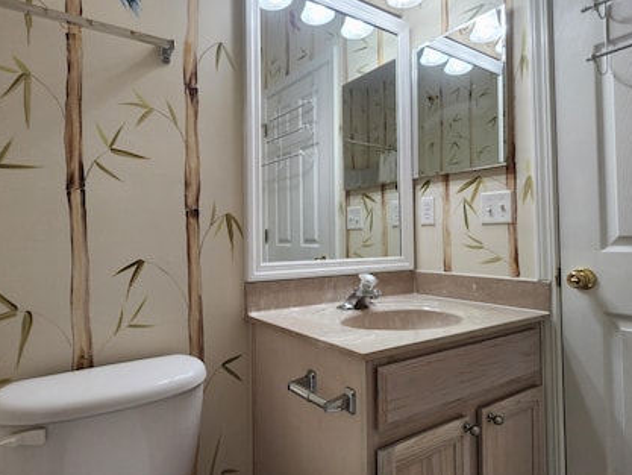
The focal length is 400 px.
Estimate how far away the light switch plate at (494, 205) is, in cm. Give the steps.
Edge pixels: (496, 190), (496, 225)
Real size ≈ 11.8 cm
Apparent size = 225 - 190 = 35 px
Distance = focal length · real size / apparent size = 400 · 11.8 / 35 = 134.9 cm
